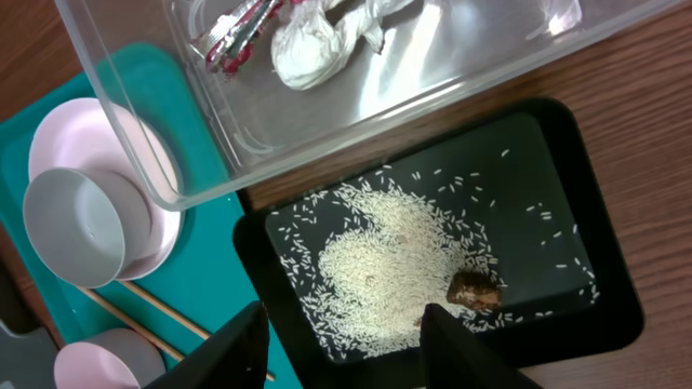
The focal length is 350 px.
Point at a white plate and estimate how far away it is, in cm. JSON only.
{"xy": [103, 134], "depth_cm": 35.5}
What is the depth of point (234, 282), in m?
0.357
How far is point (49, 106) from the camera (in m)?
0.360
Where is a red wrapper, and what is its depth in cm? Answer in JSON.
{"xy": [239, 34], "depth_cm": 23.6}
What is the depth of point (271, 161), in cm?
31.3
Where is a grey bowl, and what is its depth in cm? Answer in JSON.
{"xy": [75, 226], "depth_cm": 37.3}
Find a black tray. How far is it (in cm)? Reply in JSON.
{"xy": [584, 228], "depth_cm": 26.2}
